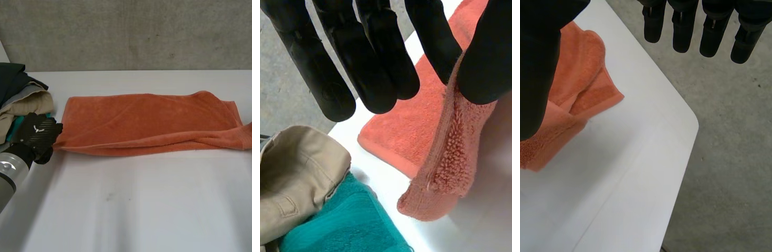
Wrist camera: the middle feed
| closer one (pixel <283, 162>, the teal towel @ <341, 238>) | the teal towel @ <341, 238> |
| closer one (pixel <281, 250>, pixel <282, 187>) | pixel <281, 250> |
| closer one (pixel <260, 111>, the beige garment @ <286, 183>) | the beige garment @ <286, 183> |
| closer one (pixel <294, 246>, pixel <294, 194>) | pixel <294, 246> |
